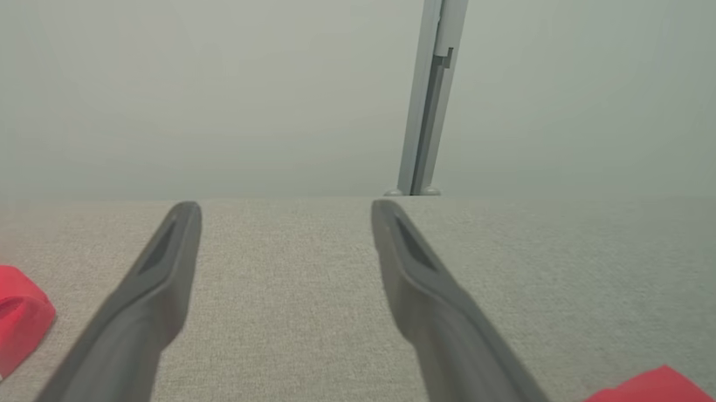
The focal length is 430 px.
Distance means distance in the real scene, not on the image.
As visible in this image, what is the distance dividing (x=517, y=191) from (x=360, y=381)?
732 mm

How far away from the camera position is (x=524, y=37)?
0.763m

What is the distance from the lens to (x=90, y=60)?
1.955 ft

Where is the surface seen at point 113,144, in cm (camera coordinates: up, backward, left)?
(9.1, -66.3, 40.1)

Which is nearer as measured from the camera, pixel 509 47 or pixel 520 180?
pixel 509 47

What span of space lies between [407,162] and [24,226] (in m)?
0.618

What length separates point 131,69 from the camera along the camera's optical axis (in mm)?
619

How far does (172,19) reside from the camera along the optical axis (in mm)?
602

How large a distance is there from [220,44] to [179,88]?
9.8 centimetres

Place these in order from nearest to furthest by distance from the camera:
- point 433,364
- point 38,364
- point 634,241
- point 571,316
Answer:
point 433,364, point 38,364, point 571,316, point 634,241

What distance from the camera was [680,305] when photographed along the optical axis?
366 mm

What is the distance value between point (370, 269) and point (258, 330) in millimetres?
110

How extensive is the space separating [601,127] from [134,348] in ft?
3.162

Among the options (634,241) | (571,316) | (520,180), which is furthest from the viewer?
(520,180)

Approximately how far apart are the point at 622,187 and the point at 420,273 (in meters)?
1.004

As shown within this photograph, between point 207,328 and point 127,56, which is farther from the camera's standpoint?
point 127,56

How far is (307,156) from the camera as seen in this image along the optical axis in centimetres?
76.7

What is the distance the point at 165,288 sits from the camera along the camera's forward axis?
0.077 m

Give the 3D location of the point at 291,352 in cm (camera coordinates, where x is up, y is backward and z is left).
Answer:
(-9.4, -27.6, 4.2)

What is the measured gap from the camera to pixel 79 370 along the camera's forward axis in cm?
5.9

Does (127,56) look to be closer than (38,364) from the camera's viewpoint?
No

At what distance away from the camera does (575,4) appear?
0.751 metres

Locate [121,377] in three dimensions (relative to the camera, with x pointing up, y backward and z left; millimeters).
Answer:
(-26, -63, 35)
